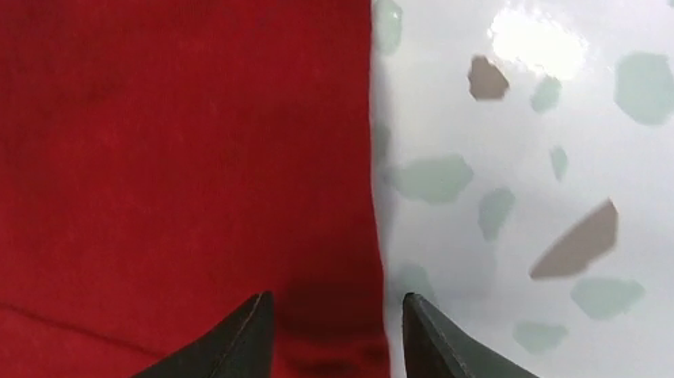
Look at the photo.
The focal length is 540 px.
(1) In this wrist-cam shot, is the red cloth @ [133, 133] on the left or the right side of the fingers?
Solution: left
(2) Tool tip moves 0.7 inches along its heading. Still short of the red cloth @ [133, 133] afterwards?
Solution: Yes.
